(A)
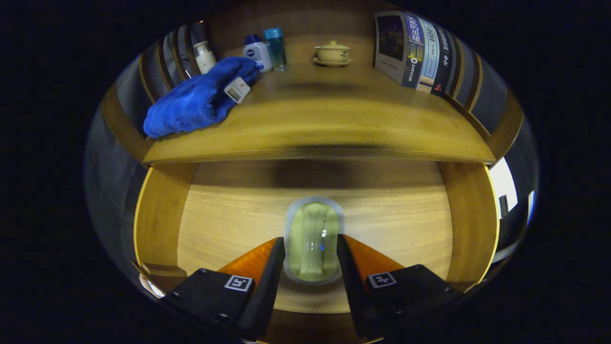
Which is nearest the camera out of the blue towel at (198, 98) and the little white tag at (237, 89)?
the blue towel
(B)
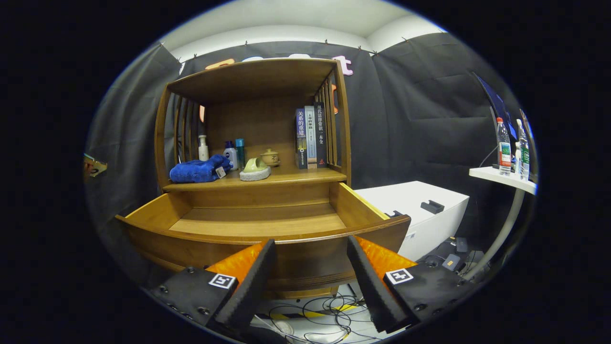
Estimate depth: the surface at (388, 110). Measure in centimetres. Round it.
approx. 115 cm
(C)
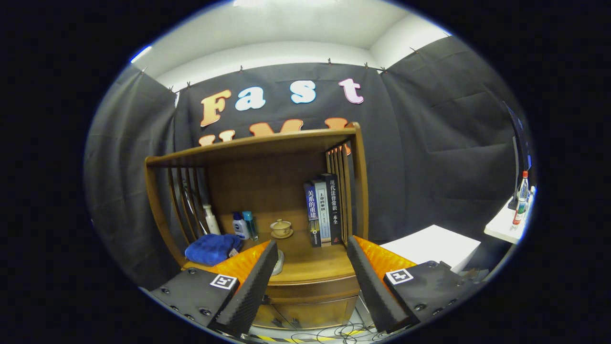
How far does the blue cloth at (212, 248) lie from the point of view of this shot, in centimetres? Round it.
approx. 40 cm
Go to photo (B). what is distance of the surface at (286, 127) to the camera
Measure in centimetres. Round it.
approx. 72 cm
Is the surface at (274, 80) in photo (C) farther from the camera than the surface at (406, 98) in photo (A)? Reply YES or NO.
YES
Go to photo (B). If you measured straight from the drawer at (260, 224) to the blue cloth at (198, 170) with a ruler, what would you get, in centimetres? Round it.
approx. 26 cm
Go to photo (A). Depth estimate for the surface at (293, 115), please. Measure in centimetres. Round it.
approx. 15 cm
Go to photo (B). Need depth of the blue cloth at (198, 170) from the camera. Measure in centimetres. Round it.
approx. 38 cm
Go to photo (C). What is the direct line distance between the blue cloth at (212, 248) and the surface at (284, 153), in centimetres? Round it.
approx. 48 cm
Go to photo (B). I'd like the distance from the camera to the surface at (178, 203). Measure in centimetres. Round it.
approx. 37 cm
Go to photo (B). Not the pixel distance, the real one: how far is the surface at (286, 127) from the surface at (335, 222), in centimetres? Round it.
approx. 56 cm
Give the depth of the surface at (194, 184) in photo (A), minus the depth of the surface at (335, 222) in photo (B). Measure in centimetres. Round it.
-12 cm
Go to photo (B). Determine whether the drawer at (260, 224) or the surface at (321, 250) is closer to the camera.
the surface at (321, 250)
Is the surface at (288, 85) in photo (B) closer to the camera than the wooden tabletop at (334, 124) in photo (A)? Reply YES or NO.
NO
